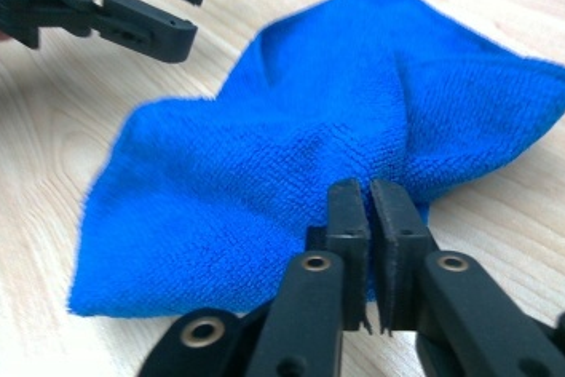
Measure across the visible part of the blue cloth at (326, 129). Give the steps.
Physical span ≈ 22.0 cm
Endpoints: (76, 272), (484, 40)
Span in the image = sqrt((484 - 76)^2 + (272 - 40)^2) = 469 px
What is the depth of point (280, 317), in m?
0.055
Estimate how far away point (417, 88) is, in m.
0.143
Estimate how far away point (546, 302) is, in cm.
12.5
